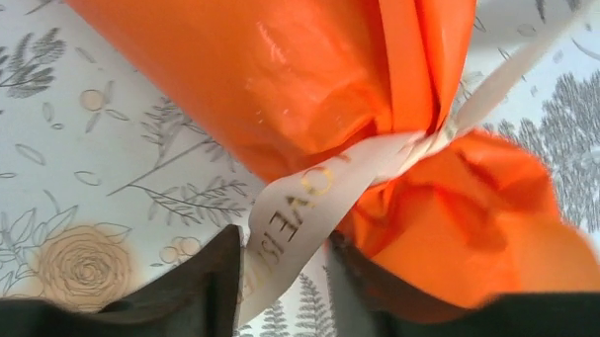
Relative to the camera, the orange paper at pixel x=265, y=47 sits at a depth of 12cm.
The Euclidean distance from the gripper fingertips to the cream ribbon at pixel x=294, y=201 is 3cm.
